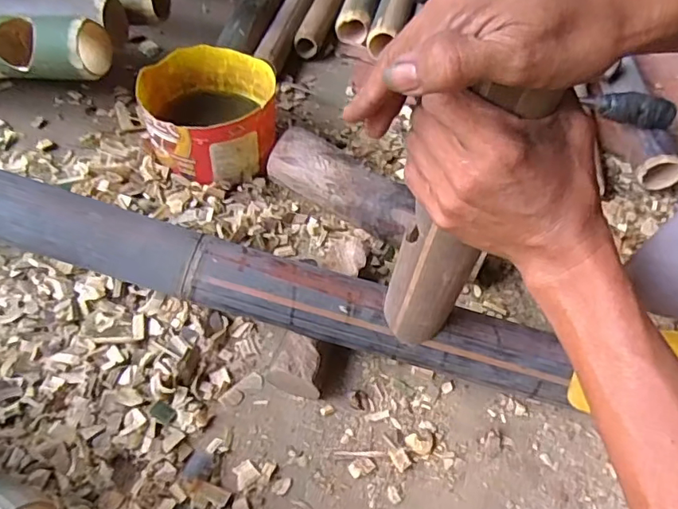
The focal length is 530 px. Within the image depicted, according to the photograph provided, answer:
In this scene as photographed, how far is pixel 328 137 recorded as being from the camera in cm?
69.5

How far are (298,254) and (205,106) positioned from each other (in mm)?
238

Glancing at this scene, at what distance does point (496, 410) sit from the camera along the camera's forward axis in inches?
19.31

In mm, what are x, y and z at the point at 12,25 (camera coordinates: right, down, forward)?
(-359, -253, 582)

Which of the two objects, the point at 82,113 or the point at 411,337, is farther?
the point at 82,113

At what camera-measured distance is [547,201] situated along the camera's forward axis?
0.882 ft

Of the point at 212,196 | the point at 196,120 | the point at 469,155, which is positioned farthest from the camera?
the point at 196,120

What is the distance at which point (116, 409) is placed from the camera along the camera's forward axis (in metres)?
0.453

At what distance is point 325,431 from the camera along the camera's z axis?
1.532 ft

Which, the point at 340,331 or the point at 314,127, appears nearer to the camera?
the point at 340,331

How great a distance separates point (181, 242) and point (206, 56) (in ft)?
0.956

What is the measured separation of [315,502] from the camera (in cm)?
43.1

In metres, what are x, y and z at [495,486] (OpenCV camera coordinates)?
(0.133, 0.198, 0.451)

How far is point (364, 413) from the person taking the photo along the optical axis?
477 mm

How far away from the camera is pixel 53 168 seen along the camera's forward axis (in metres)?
0.612

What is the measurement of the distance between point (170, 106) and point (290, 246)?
9.38 inches

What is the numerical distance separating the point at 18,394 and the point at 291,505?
24.9 centimetres

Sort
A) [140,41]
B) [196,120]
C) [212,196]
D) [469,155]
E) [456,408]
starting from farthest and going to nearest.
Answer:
[140,41] > [196,120] > [212,196] > [456,408] > [469,155]

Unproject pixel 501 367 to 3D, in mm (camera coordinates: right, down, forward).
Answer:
(137, 95, 445)

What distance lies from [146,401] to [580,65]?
41.4cm

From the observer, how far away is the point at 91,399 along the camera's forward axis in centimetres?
45.7

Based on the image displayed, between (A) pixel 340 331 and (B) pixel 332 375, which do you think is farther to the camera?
(B) pixel 332 375

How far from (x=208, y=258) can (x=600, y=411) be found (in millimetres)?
315
